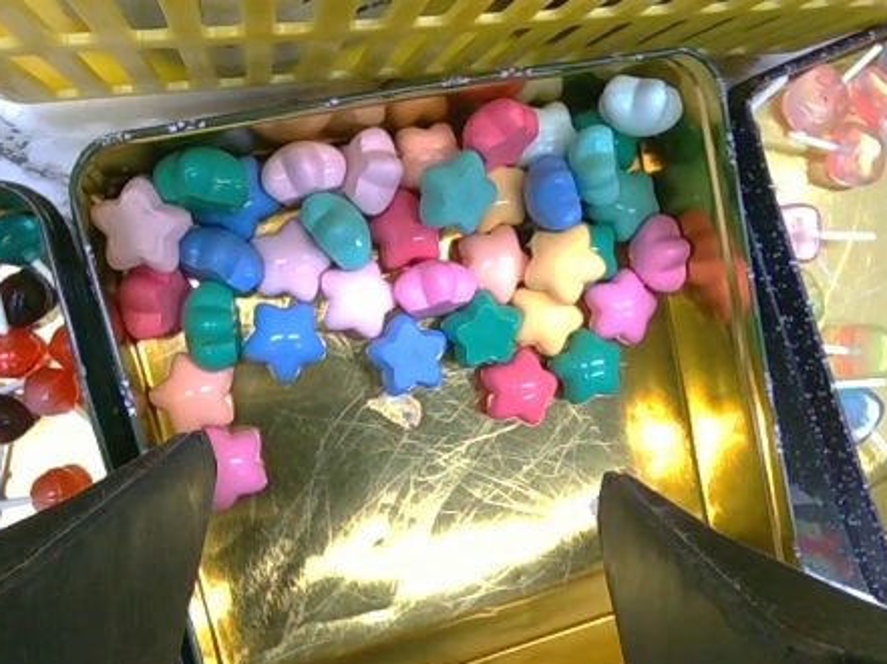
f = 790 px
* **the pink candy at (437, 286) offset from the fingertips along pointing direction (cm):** 8.8
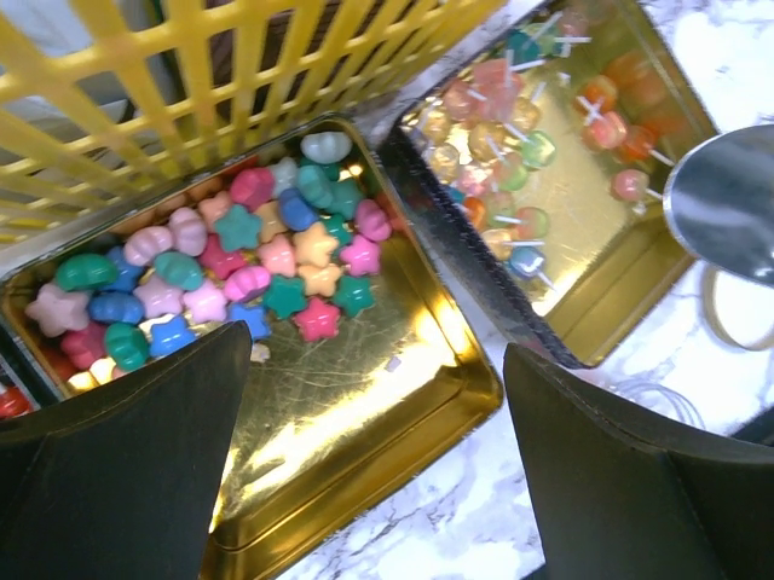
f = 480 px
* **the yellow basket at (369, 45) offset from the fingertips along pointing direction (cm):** 8.8
